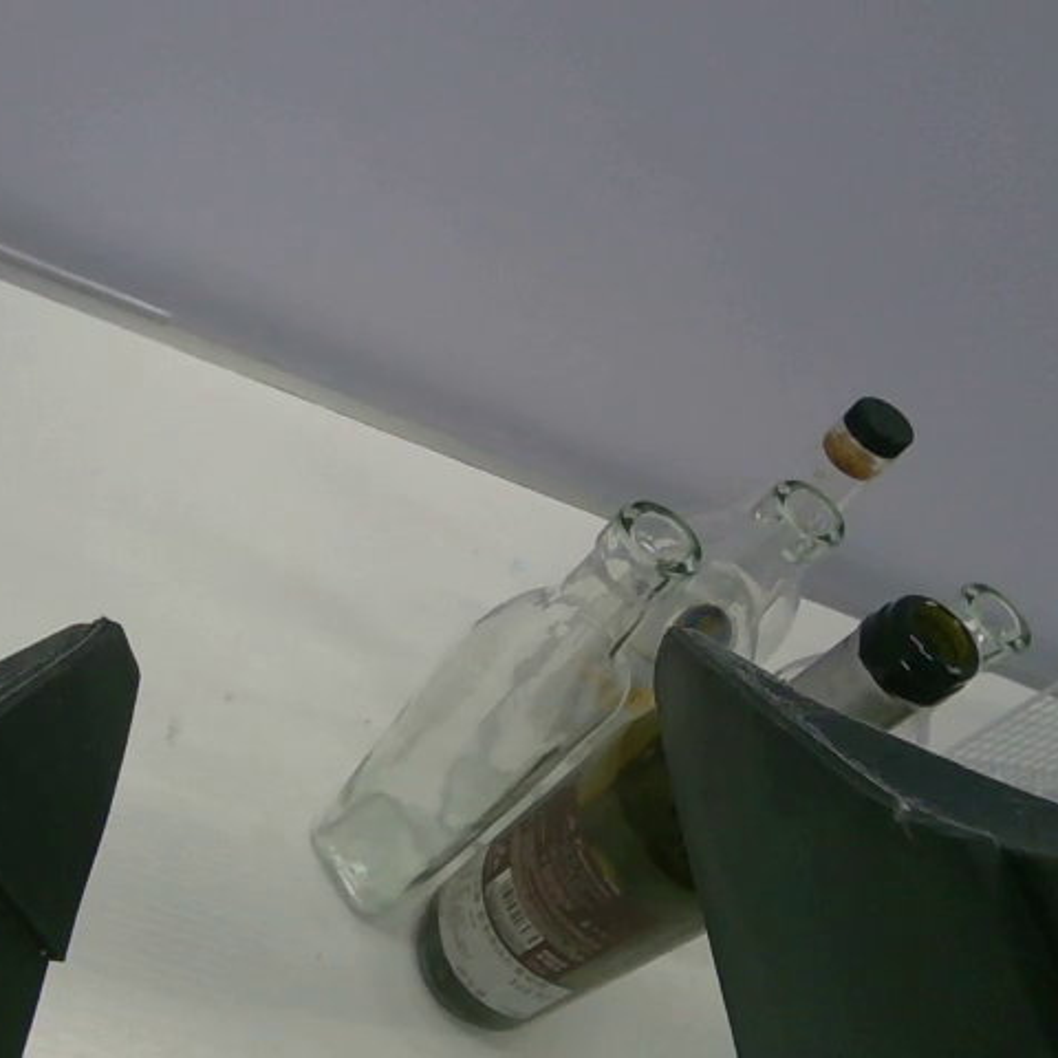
Prompt: For my lab report, what is the width of the black cap located at (x=918, y=649)?
A: 9 centimeters B: 5 centimeters C: 17 centimeters D: 3 centimeters
Response: D

Prompt: Say the depth of the black cap located at (x=918, y=649).
A: 87 centimeters B: 47 centimeters C: 25 centimeters
Response: C

